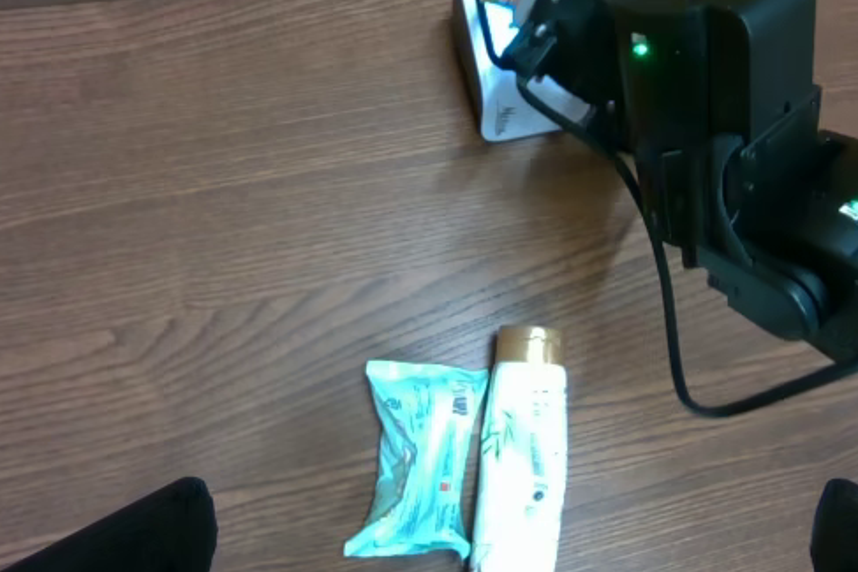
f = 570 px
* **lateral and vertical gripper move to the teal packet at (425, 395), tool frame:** 2.1 in left, 5.8 in down
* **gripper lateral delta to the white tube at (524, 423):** 0.5 in right
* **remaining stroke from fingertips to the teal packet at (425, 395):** 9.7 in
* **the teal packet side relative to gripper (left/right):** Left
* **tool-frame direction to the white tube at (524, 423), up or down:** Down
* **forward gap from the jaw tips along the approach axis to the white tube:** 9.0 in
